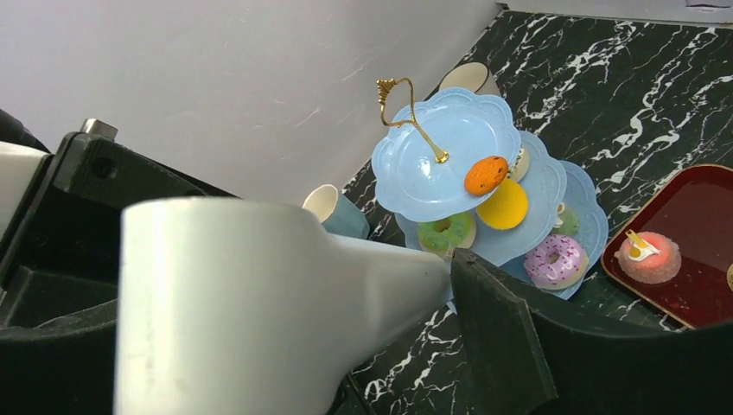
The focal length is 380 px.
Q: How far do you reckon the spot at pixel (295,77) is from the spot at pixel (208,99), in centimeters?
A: 16
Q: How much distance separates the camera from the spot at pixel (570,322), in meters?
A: 0.07
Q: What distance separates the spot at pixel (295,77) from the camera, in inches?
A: 27
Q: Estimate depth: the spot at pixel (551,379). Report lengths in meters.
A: 0.07
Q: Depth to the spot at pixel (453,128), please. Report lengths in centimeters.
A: 40
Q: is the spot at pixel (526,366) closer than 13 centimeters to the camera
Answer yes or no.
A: yes
